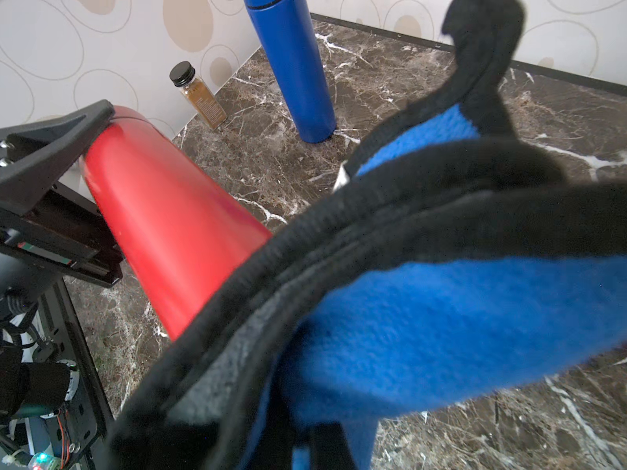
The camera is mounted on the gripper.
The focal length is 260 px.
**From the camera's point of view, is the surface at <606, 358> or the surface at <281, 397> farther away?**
the surface at <606, 358>

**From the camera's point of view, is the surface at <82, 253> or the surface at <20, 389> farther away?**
the surface at <20, 389>

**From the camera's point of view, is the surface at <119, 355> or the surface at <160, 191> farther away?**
the surface at <119, 355>

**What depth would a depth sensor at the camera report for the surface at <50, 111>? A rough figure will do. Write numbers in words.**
four hundred forty-four millimetres

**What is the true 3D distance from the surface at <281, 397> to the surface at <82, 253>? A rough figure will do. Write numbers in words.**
one hundred ninety-one millimetres

